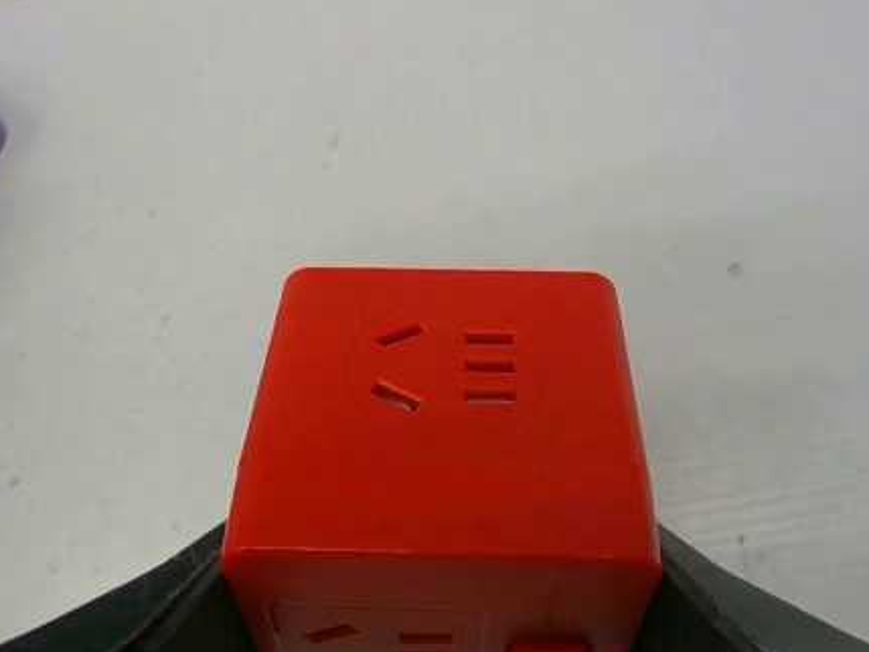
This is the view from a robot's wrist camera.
<question>How far would the fingers have to move in a straight line to touch the red plug located at column 442, row 557?</question>
<answer>1.8 inches</answer>
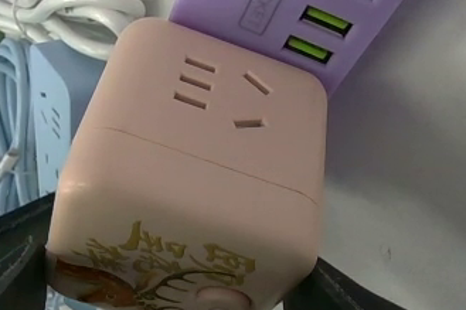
<question>How far would the fingers have to move in a straight line to touch the plug located at column 184, row 221?</question>
<answer>1.5 inches</answer>
